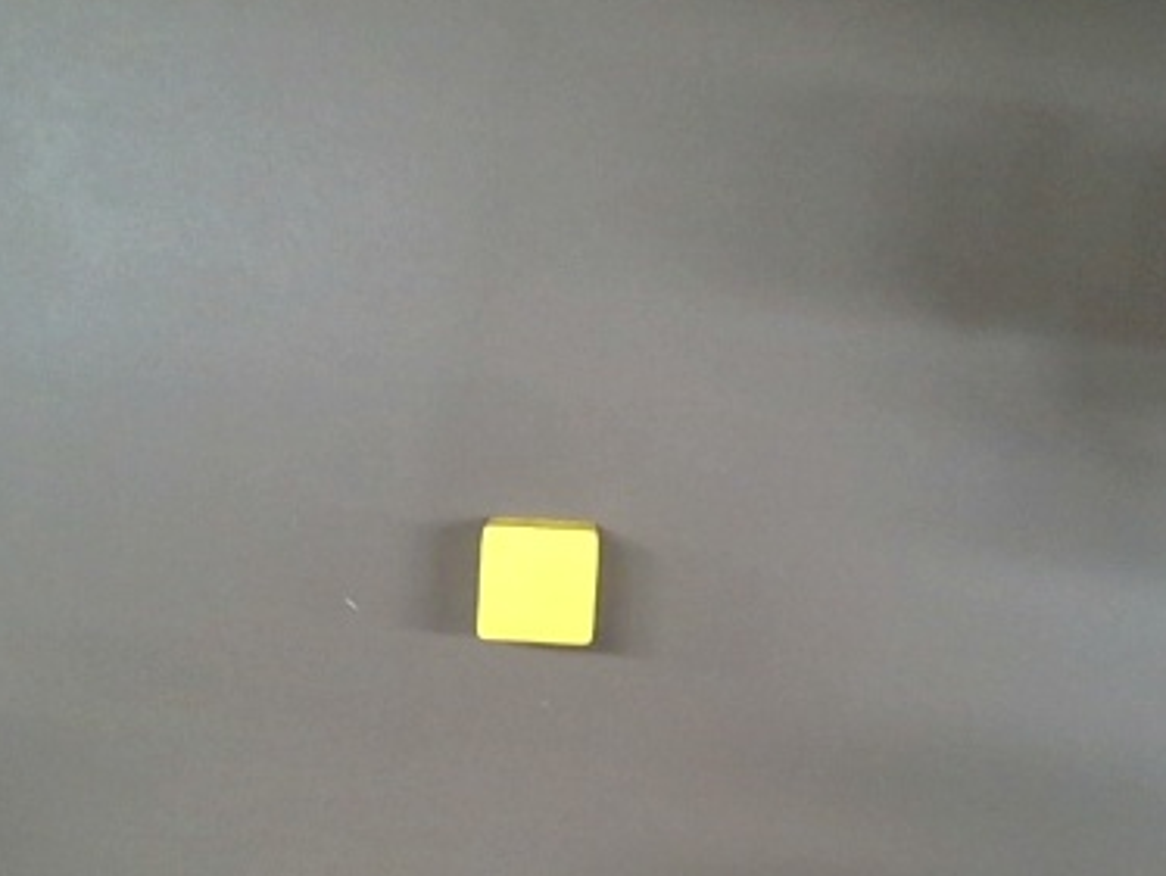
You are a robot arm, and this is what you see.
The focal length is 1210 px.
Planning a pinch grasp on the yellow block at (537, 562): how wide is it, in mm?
49 mm

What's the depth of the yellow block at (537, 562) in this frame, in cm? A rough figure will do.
51 cm

